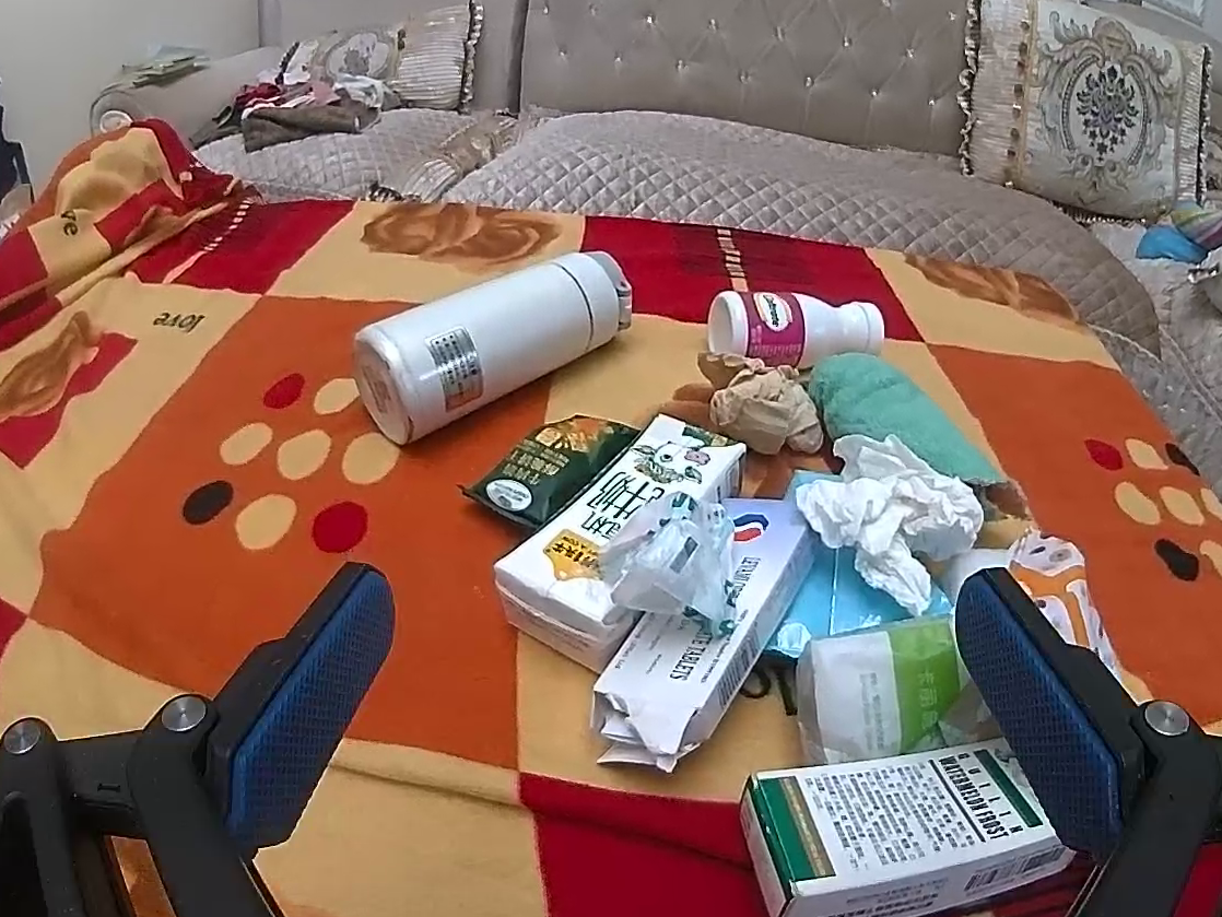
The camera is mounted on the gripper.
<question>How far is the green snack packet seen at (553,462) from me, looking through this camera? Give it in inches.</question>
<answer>12.1 inches</answer>
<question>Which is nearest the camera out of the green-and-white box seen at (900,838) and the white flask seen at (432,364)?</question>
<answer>The green-and-white box</answer>
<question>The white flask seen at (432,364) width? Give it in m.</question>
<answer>0.059 metres</answer>
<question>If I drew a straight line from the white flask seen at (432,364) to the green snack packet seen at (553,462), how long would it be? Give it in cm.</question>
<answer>7.8 centimetres</answer>
